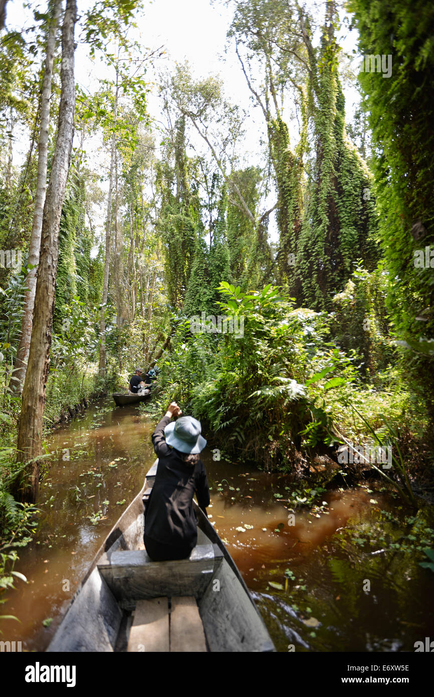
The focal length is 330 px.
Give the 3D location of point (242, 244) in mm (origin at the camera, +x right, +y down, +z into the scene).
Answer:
(1525, -6237, 19797)

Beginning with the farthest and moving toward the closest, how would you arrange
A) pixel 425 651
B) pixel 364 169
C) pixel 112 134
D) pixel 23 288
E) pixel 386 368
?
1. pixel 112 134
2. pixel 364 169
3. pixel 386 368
4. pixel 23 288
5. pixel 425 651

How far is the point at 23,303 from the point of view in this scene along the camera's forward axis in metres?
6.60

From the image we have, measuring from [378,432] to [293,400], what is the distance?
1.47 metres

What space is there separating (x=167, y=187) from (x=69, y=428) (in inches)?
644

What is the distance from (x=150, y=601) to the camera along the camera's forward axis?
2963 millimetres

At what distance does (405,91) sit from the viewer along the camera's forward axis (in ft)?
12.0

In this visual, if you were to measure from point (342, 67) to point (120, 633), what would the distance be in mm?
20779

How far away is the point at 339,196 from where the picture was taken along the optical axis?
1137 centimetres

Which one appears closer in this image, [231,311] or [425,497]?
[425,497]

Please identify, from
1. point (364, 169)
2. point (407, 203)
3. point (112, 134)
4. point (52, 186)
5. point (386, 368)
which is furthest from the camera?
point (112, 134)

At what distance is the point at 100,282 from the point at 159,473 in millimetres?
23414

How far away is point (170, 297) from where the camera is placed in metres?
20.5

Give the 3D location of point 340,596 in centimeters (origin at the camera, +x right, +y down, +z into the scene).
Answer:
(125, 251, 333)

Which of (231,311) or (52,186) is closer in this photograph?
(52,186)

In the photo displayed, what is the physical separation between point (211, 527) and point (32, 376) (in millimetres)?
3289

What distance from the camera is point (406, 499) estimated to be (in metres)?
4.74

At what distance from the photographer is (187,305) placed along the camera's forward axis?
18.5 metres

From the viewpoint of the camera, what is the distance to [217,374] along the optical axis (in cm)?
810

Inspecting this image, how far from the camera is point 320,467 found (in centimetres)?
584

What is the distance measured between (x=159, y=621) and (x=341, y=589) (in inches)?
76.0

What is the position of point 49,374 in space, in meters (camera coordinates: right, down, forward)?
(-4.80, 0.76, 9.43)

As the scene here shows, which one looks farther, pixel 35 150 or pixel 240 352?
pixel 35 150
